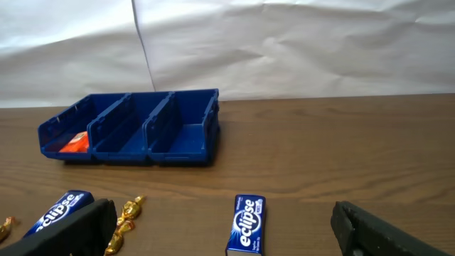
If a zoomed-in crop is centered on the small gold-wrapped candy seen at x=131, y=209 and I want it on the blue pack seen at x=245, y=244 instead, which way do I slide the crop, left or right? right
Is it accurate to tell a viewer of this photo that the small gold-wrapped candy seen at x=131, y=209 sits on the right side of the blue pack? no
